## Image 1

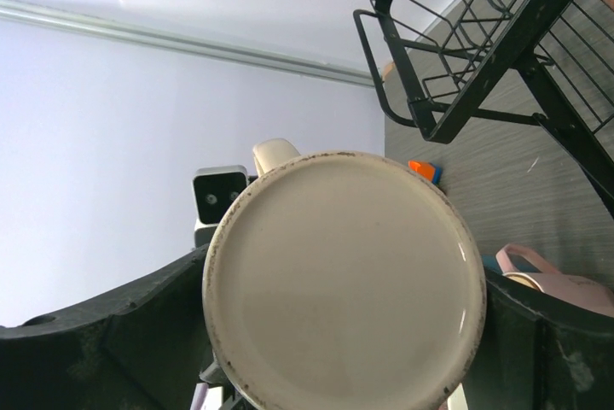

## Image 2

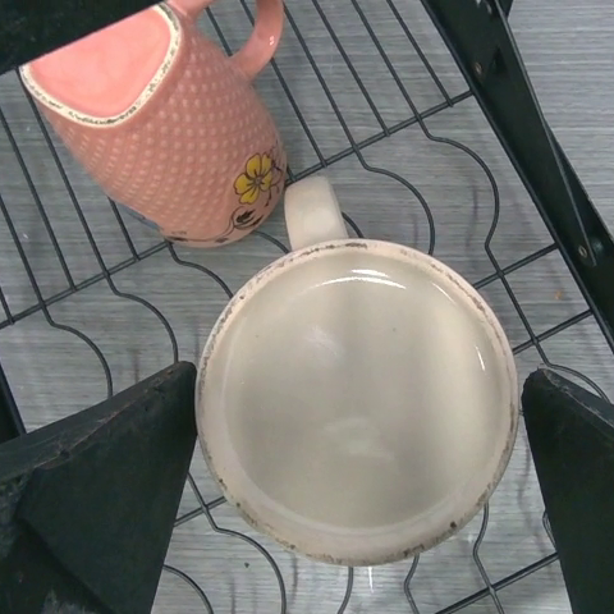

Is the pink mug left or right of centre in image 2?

left

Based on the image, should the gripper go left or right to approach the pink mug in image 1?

right

